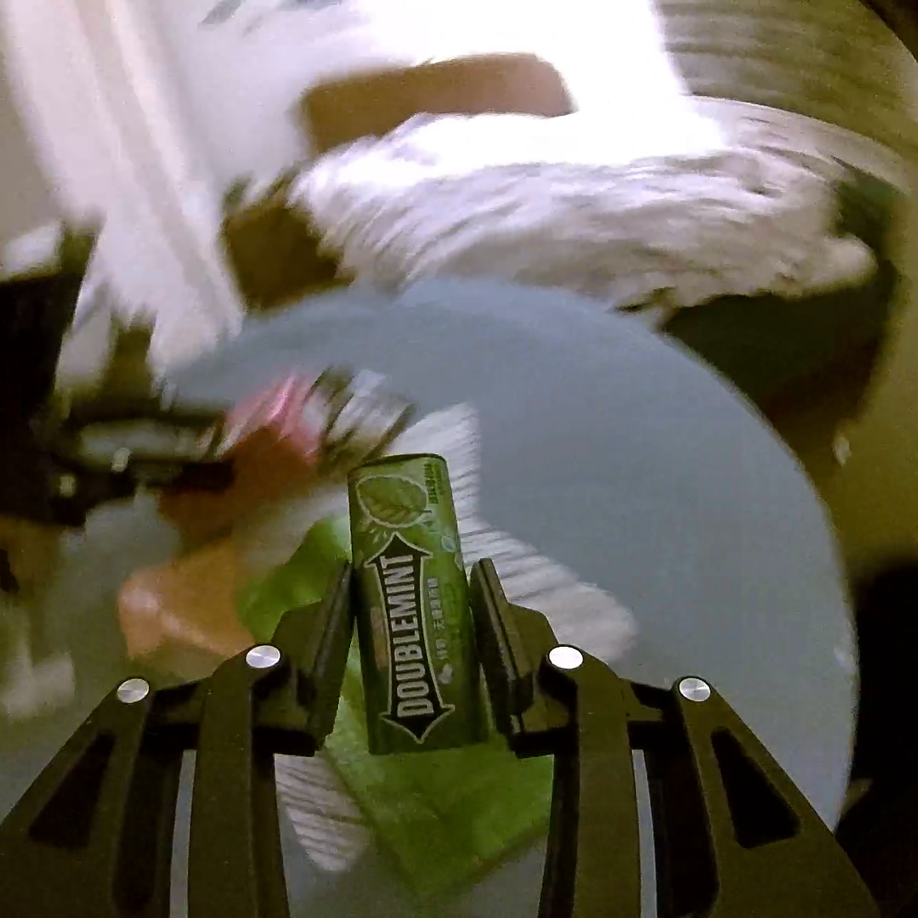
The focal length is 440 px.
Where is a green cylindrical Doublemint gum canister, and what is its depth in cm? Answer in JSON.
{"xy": [412, 607], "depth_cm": 10.2}
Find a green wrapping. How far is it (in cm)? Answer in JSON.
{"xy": [440, 798], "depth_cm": 11.0}
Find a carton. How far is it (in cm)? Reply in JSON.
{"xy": [277, 424], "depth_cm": 17.6}
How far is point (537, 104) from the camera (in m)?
1.728
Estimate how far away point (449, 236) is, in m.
0.650
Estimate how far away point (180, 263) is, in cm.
116.3
